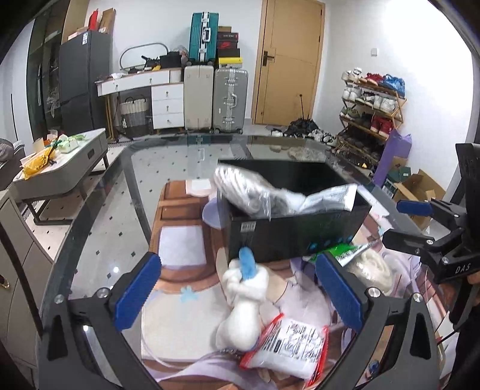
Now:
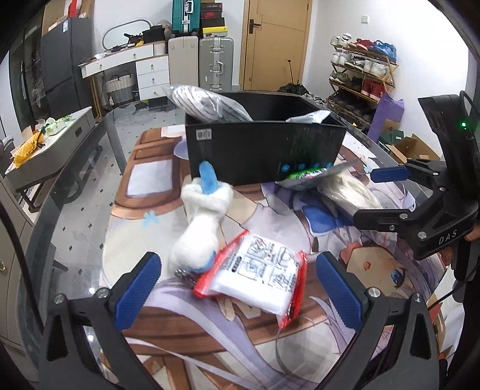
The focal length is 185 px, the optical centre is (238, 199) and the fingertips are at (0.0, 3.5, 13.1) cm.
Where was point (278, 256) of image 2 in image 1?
[309, 337]
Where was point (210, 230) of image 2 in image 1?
[252, 316]
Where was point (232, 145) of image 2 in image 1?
[272, 233]
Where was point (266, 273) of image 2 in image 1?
[300, 350]
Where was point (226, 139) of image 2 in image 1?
[266, 227]
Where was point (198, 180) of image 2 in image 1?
[237, 263]
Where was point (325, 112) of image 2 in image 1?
[352, 188]
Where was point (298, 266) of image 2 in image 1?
[323, 342]
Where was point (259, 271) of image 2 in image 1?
[294, 349]
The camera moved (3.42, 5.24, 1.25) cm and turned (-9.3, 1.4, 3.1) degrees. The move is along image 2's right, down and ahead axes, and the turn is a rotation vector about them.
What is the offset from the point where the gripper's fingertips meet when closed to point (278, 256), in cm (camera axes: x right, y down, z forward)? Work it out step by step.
Same point in image 1: (309, 337)
Lens distortion: too large to triangulate
Depth ~ 12.0 cm
Right of the camera ~ 2.7 cm
Down from the camera ~ 3.9 cm
Offset = (right, down, depth) - fingertips = (2.7, 3.9, 12.0) - (0.0, 3.5, 13.1) = (2.7, 0.4, -1.1) cm
Between the fingers? maybe
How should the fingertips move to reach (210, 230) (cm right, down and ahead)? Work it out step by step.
Same point in image 1: (252, 316)
Lens distortion: too large to triangulate
Depth ~ 13.0 cm
Right of the camera = (x - centre x) * depth / focal length = (210 - 238) * 13.0 / 185 = -2.0 cm
Down from the camera = (y - centre y) * depth / focal length = (230 - 199) * 13.0 / 185 = 2.2 cm
Offset = (right, down, depth) - fingertips = (-2.0, 2.2, 13.0) - (0.0, 3.5, 13.1) = (-2.0, -1.3, -0.1) cm
Between the fingers? maybe
